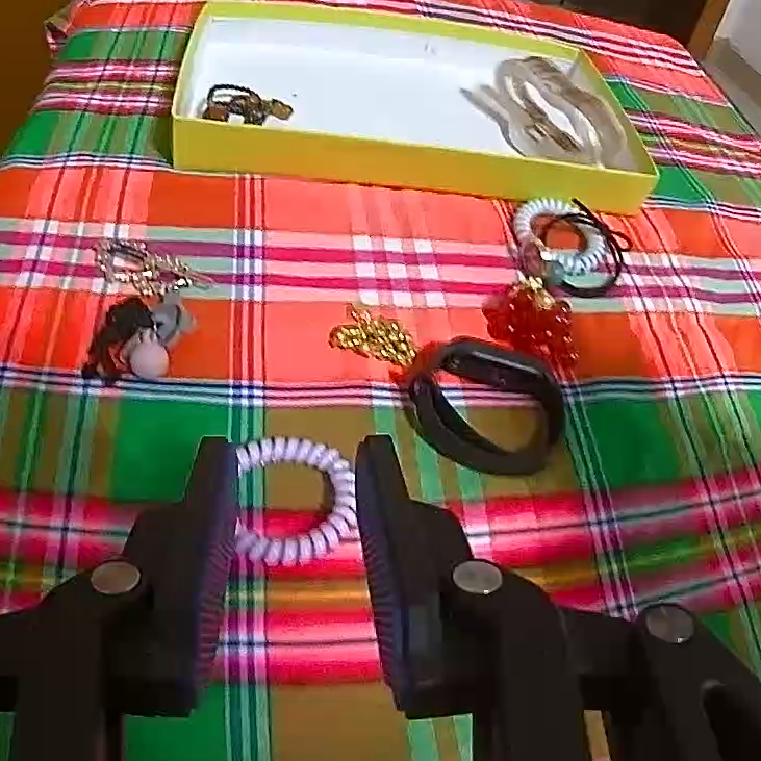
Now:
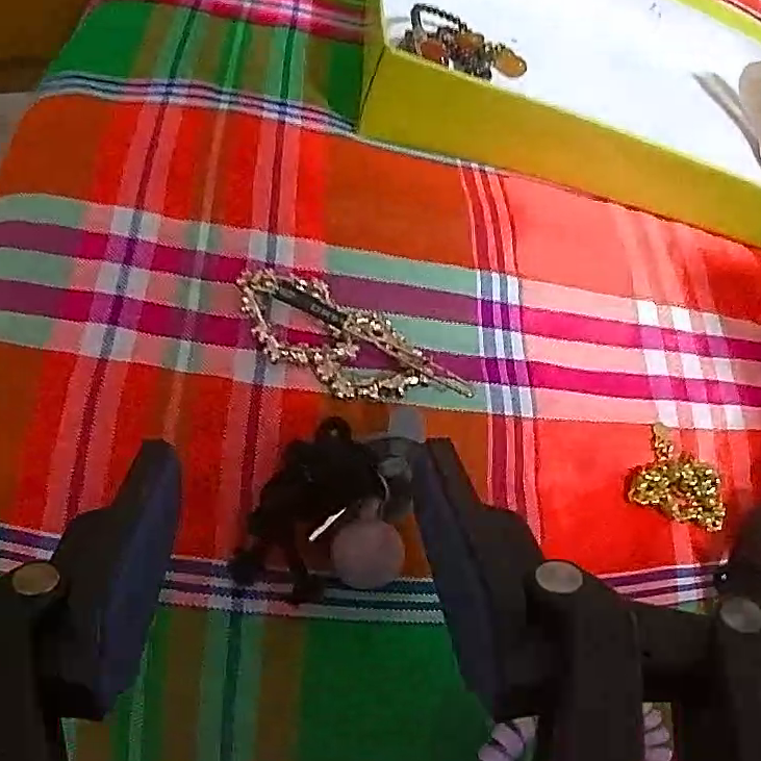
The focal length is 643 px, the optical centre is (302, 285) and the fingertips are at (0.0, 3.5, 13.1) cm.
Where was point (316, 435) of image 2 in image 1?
[123, 305]
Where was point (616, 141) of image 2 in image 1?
[352, 145]
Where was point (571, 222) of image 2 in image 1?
[310, 197]
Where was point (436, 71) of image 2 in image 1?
[216, 125]
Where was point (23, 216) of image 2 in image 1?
out of view
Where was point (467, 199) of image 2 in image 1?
[236, 194]
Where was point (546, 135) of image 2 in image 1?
[299, 150]
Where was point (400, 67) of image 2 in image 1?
[191, 127]
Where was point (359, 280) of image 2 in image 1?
[163, 241]
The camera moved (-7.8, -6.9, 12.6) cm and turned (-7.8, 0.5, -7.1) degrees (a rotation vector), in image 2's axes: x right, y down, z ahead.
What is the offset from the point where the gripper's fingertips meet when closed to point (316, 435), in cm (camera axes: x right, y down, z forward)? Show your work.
Match in image 1: (123, 305)
Lens distortion: small
Corrected for the turn = (123, 305) rotated by (7.8, -0.5, 7.1) degrees = (120, 194)
Parallax in y = 194 - 435 = -241 px
Pixels from centre = 194 - 285 = -91 px
Depth = (focal length * move down - pixels from centre * move ahead) / parallax = (643 * (-6.9) - (-91) * 12.6) / (-241) = (-4436.7 - (-1146.6)) / (-241) = -3290.1 / (-241) = 13.7 cm
Right of the camera = (x - centre x) * depth / focal length = (316 - 302) * 13.7 / 643 = 0.3 cm
Down from the camera = (y - centre y) * depth / focal length = (435 - 285) * 13.7 / 643 = 3.2 cm
Offset = (right, down, depth) - fingertips = (0.3, 3.2, 13.7) - (0.0, 3.5, 13.1) = (0.3, -0.3, 0.6) cm
Between the fingers? maybe
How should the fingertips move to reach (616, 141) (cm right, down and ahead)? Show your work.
Match in image 1: (352, 145)
Lens distortion: too large to triangulate
Depth: about 18.2 cm
Right of the camera: about 9.9 cm
Down from the camera: about -4.6 cm
Offset = (right, down, depth) - fingertips = (9.9, -4.6, 18.2) - (0.0, 3.5, 13.1) = (9.9, -8.1, 5.1) cm
Between the fingers? no
